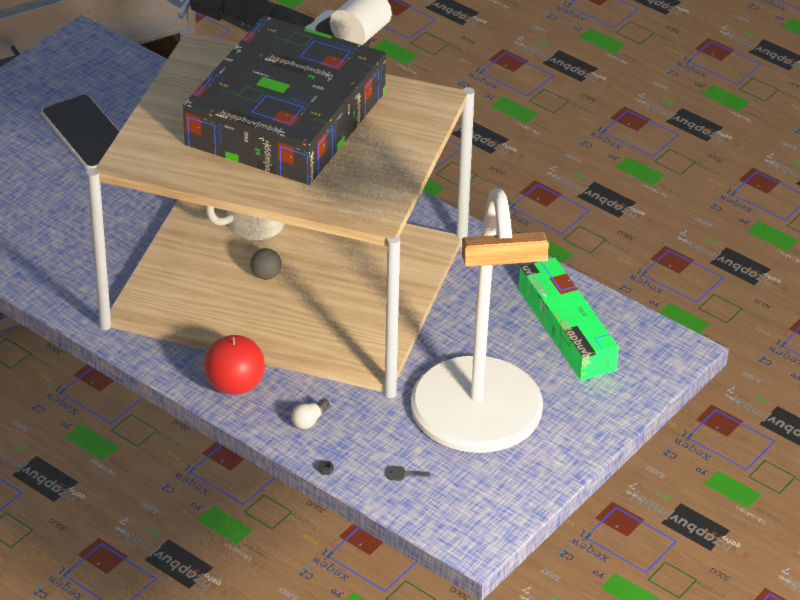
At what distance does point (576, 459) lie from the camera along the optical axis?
301.0cm

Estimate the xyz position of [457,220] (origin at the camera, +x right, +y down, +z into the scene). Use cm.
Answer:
(7.4, -10.2, 327.1)

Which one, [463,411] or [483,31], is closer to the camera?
[463,411]

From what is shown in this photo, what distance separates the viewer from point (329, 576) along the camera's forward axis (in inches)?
153.42

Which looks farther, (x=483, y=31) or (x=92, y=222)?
(x=483, y=31)

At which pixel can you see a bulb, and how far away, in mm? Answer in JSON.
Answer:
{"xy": [309, 413], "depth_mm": 3021}

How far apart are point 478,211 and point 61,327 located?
1.51m

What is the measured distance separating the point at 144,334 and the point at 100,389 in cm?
105.9

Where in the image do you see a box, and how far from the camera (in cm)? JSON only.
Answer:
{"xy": [568, 319], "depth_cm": 313.2}

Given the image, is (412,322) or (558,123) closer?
(412,322)

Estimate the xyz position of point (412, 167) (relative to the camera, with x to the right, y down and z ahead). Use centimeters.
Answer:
(1.5, -15.7, 302.1)

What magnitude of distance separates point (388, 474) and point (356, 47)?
0.52 meters

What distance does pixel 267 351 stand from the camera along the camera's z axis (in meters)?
3.12

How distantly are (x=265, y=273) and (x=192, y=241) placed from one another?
0.13m

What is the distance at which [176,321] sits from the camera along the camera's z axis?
3158 mm

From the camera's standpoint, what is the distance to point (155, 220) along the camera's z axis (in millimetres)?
3322

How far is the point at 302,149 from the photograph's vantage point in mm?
2961

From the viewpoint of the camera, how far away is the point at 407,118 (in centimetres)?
309.2

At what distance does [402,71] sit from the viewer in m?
4.86
